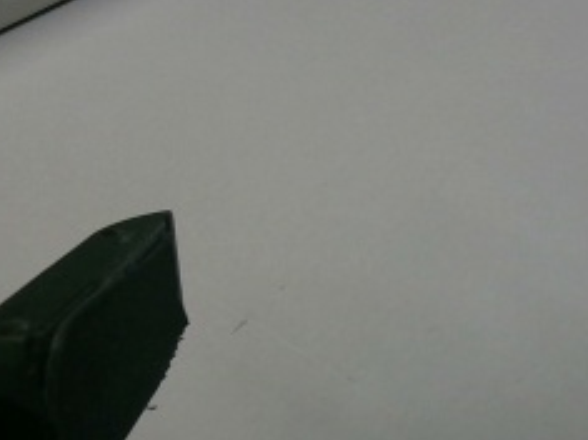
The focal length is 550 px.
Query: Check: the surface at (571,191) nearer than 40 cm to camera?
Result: Yes.
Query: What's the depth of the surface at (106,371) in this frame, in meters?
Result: That's 0.070 m.
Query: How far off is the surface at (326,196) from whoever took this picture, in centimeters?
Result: About 21.7 cm.
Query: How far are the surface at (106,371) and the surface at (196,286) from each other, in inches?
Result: 5.1 in or so.
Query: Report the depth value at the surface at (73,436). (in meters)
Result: It's roughly 0.065 m from the lens.
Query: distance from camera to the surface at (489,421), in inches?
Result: Maybe 5.6 in.
